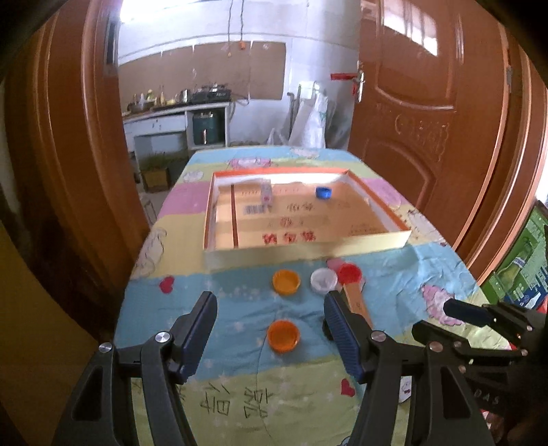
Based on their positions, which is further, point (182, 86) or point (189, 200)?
point (182, 86)

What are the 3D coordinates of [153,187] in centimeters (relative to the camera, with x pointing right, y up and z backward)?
(-110.2, 48.6, -168.3)

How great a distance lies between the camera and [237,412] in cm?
12.7

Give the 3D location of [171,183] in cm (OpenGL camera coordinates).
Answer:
(-93.4, 52.1, -174.3)

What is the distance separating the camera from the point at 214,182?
1.260ft

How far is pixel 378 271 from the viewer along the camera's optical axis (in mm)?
255

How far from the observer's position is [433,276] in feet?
0.81

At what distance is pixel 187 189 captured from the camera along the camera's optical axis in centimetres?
40.1

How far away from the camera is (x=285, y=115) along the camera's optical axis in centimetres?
187.9

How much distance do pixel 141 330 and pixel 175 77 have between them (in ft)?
7.45

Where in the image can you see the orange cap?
(283,335)

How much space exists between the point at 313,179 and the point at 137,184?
187.5 cm

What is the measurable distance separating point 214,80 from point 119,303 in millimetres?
2149

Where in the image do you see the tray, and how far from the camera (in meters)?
(308, 249), 0.253 meters

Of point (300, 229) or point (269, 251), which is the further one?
point (300, 229)

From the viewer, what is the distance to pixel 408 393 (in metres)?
0.12

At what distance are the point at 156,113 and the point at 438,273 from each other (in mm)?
1856

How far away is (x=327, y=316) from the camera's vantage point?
11.1 centimetres
